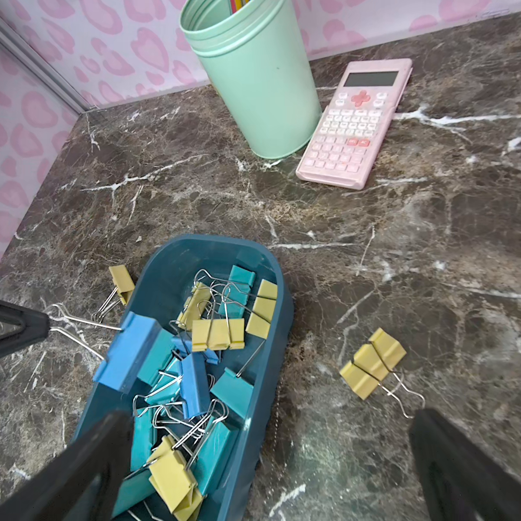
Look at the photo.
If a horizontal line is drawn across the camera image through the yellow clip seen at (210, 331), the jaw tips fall below it.
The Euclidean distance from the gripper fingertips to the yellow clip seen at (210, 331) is 0.194 meters.
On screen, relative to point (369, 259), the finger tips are lower.
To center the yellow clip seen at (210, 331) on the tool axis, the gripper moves 0.056 meters left and 0.094 meters down.
